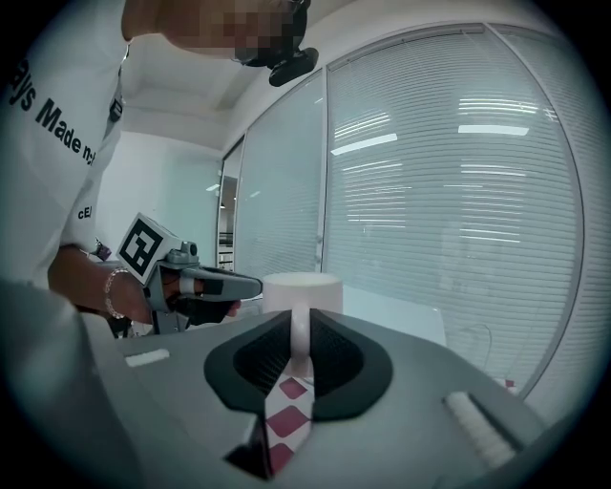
**What is the distance between the camera and the spot at pixel (262,218)?**
3.8 feet

**Using depth, how far is the spot at pixel (347,118) from the spot at pixel (226,252)?**
8.9 feet

**I want to know how far the spot at pixel (215,172) is from the camera.**
7.4 feet

**So how far is the spot at pixel (191,203) from the spot at pixel (227,230)?**
2.6 feet

